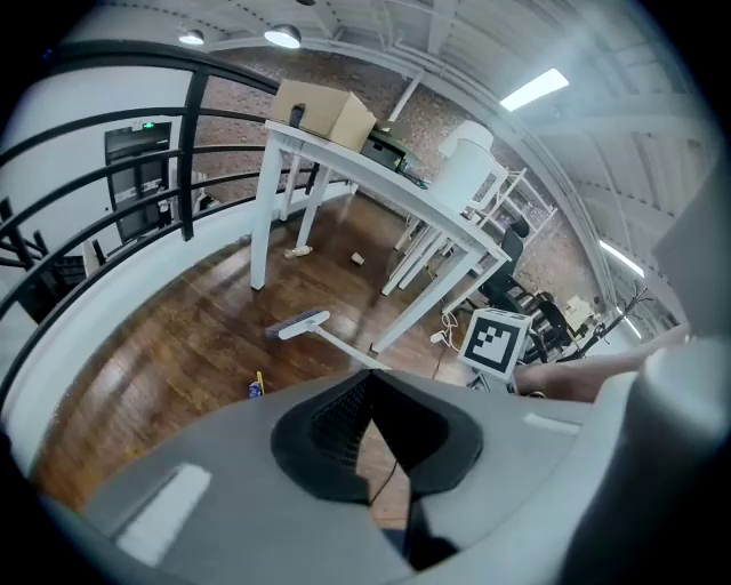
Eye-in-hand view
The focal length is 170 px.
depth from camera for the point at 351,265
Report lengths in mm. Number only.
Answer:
1390
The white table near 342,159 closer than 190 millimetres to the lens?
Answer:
no
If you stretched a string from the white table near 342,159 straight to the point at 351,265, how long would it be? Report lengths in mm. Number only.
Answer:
988
